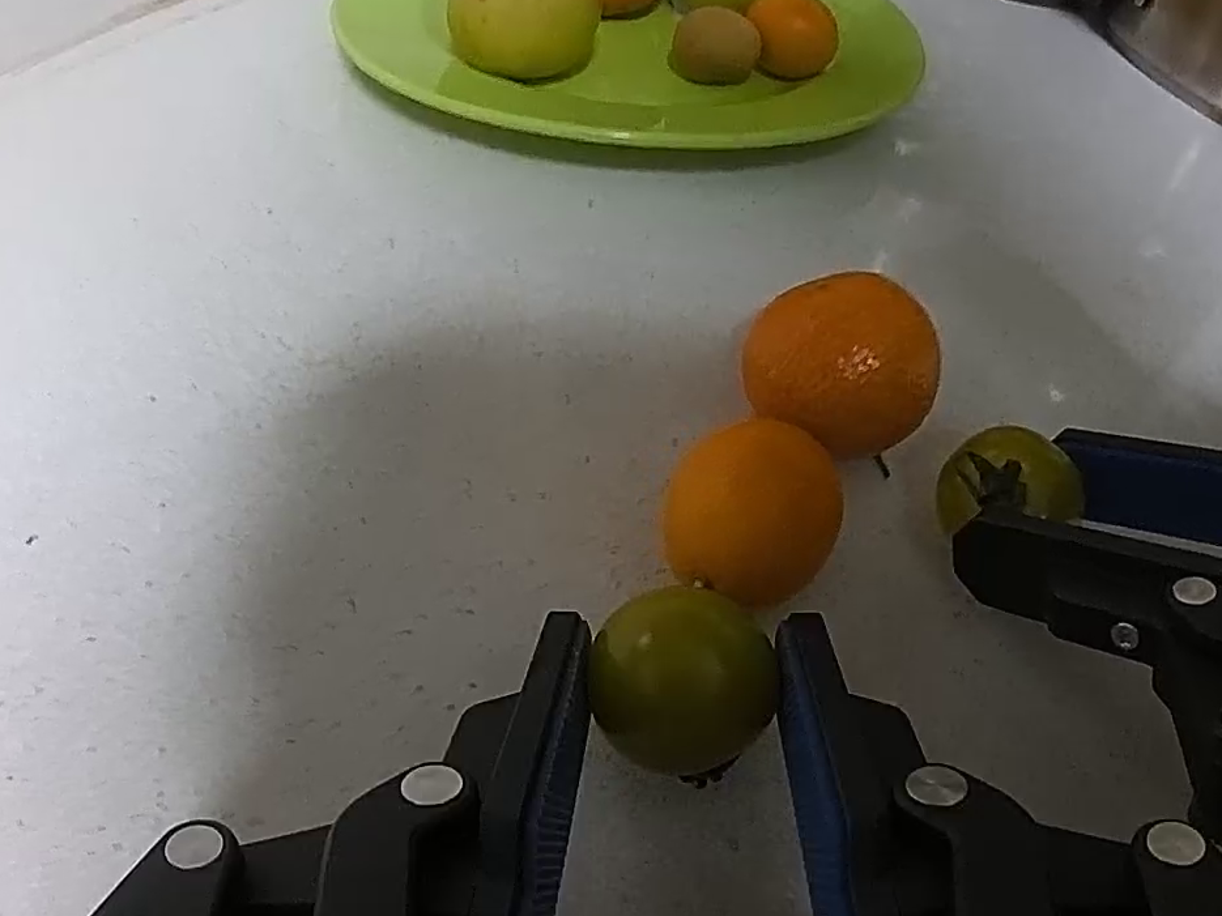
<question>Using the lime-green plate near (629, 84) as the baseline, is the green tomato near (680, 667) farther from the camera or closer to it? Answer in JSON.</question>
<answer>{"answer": "closer"}</answer>
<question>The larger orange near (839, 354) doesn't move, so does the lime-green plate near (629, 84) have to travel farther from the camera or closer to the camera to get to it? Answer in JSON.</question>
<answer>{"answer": "closer"}</answer>
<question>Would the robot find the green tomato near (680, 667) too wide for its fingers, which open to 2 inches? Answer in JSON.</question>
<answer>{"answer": false}</answer>
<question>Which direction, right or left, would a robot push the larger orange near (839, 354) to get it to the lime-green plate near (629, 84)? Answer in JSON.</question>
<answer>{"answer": "left"}</answer>
